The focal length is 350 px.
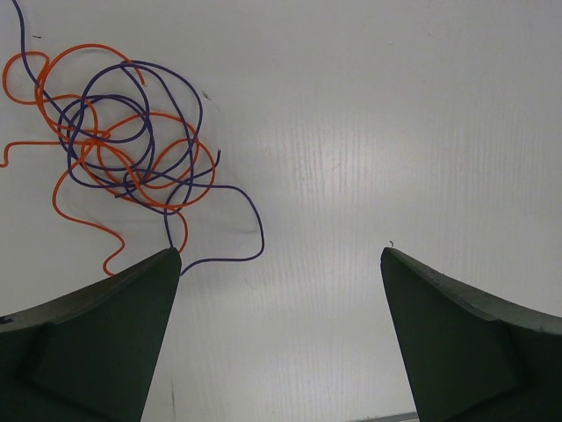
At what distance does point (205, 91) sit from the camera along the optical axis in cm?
22.8

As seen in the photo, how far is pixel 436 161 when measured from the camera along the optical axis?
25.8 centimetres

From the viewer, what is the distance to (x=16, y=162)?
222mm

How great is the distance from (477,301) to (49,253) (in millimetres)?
255

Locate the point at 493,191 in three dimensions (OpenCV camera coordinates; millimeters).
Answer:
(177, -23, 267)

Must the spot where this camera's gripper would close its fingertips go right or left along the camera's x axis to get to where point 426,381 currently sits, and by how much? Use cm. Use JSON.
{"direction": "right", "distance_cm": 4.9}

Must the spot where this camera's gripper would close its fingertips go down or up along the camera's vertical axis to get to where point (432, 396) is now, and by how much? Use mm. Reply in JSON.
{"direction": "down", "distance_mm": 34}

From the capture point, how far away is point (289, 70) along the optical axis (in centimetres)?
23.2

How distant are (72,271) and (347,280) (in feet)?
0.659

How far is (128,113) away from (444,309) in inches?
8.49

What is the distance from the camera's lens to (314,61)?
23.3 cm

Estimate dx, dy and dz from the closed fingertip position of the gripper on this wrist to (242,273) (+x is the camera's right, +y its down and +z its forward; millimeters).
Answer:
(-21, 23, 107)

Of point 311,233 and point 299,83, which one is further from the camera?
point 311,233

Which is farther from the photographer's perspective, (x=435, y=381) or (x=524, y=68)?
(x=524, y=68)

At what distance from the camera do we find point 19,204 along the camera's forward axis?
0.745 ft

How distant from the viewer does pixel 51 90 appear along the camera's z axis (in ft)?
0.711

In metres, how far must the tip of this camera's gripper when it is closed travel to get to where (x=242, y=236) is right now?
0.103

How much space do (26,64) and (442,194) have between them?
0.300 meters

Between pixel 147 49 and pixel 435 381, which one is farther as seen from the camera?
pixel 147 49

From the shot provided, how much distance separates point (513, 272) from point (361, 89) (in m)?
0.201

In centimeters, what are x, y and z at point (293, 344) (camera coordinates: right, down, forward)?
(1.7, 9.9, 27.4)

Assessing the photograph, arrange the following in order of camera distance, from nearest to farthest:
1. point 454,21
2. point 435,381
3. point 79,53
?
point 435,381, point 79,53, point 454,21

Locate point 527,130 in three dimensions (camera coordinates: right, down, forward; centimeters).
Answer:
(20.1, -7.0, 25.9)

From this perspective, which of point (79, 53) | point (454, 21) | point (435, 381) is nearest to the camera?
point (435, 381)

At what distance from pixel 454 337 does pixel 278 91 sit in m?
0.195

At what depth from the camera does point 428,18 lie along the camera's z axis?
9.25 inches

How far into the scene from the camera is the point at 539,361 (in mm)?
56
